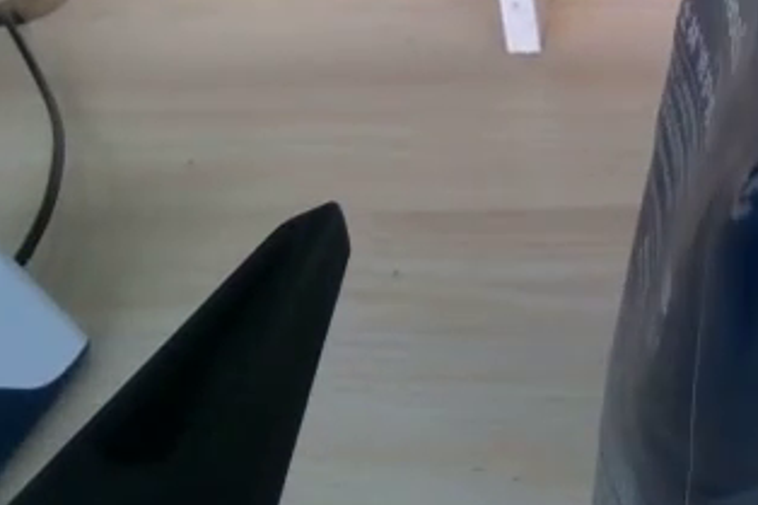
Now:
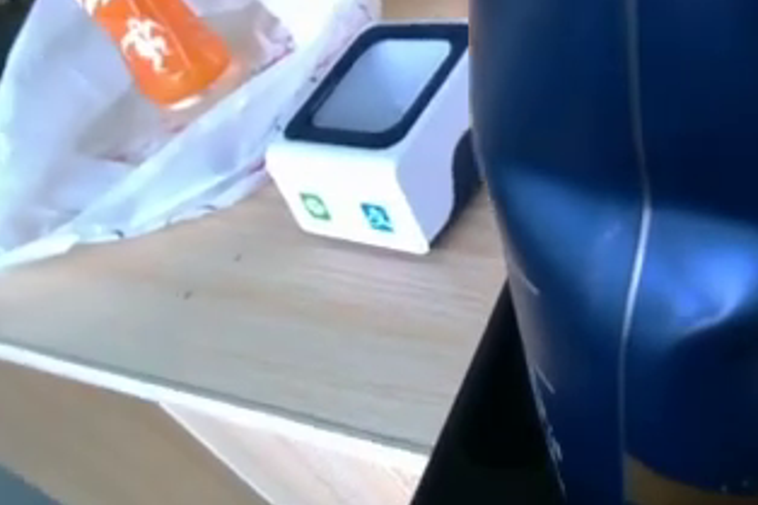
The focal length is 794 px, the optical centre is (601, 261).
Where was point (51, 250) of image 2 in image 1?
out of view
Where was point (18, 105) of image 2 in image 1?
out of view
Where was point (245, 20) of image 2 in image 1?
out of view
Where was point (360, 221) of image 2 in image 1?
out of view
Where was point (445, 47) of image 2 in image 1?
out of view
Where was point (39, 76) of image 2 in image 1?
out of view
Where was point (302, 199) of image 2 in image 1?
out of view
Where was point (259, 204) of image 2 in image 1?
out of view
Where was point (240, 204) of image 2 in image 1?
out of view
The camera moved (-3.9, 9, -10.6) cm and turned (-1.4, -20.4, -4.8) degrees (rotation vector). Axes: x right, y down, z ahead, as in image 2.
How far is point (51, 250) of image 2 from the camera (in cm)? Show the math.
Match in image 1: out of view, so can't triangulate
Depth: about 46.6 cm
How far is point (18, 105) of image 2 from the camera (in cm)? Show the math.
Match in image 1: out of view, so can't triangulate
Depth: about 56.8 cm
